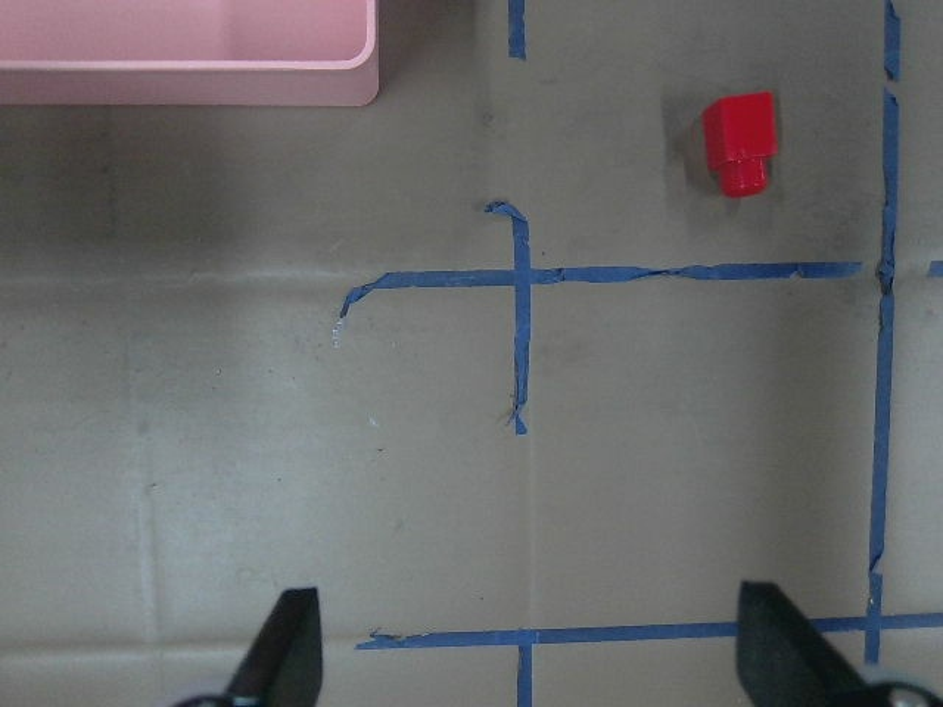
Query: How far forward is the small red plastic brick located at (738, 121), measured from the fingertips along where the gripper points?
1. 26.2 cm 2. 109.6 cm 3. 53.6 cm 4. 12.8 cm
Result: 1.
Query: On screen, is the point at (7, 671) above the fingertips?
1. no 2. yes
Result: 1.
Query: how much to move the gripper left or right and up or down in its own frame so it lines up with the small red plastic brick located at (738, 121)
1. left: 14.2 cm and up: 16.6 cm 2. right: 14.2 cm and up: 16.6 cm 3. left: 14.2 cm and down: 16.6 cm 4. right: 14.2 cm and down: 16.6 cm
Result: 2.
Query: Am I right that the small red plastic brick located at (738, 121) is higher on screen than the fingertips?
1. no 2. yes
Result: 2.
